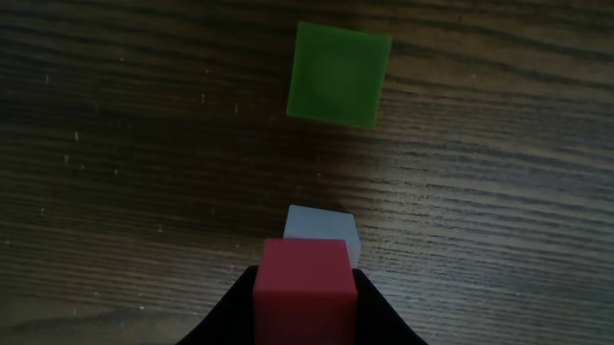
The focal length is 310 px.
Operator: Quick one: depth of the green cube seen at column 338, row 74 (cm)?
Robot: About 8.6 centimetres.
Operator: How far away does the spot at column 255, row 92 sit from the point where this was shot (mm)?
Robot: I'd estimate 115 millimetres.
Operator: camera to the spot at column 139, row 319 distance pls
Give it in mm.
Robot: 143 millimetres or so.
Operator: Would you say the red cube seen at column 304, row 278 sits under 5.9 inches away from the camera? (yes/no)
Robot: yes
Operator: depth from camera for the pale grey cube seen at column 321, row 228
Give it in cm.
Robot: I'd estimate 11.6 centimetres.
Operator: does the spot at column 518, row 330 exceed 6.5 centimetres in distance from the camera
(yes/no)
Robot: yes
